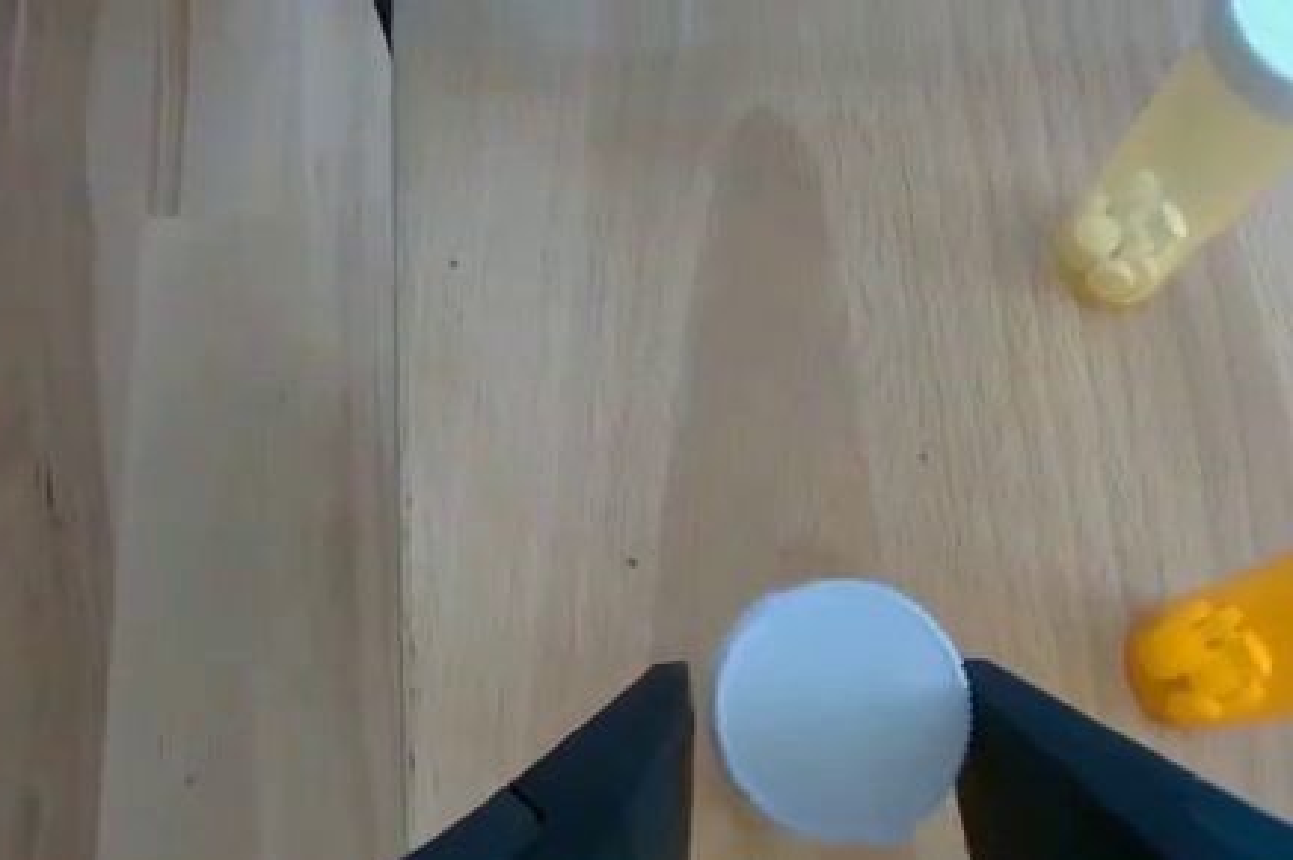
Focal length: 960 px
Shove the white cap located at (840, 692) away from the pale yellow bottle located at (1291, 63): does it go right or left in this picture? left
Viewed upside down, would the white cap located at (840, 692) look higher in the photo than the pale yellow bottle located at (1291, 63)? yes
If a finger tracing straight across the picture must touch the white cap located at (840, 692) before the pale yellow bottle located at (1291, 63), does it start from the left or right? left
